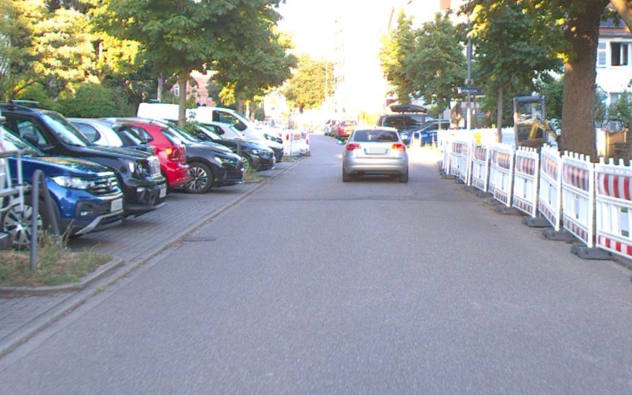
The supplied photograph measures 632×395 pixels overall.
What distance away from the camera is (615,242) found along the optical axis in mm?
12129

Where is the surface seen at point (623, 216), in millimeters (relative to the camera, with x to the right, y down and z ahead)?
(3528, 221, 11910)

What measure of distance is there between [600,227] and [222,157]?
11993mm

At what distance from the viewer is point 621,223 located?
39.3ft

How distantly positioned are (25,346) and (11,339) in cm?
16

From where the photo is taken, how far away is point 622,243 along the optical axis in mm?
11749

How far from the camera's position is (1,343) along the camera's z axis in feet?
25.7

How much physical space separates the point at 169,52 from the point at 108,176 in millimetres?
14093

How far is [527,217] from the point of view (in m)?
16.8

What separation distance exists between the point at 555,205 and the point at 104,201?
641 centimetres

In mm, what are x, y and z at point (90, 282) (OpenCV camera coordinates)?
(-2109, 757, 10371)

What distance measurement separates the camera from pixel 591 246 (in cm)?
1258

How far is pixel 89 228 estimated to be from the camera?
13.0m

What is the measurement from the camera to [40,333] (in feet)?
27.1

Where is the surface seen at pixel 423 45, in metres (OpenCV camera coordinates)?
(5.82, -7.86, 56.85)

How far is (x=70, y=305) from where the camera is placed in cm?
927
